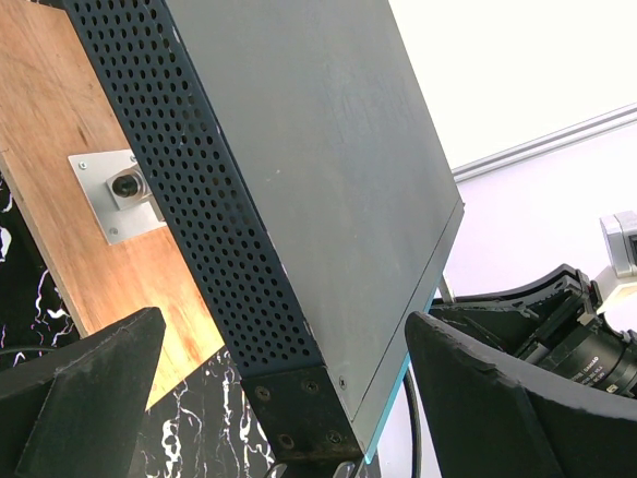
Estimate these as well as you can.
The connector at (124, 191): how far in front of the fingers, along the direction the hand points? Answer in a sentence.
The forward offset of the connector at (124, 191) from the gripper's fingertips along the approach axis is 0.260 m.

From the wrist camera, does the connector at (124, 191) show up left or right of the gripper? Answer in a sentence.
In this image, the connector at (124, 191) sits on the gripper's left.

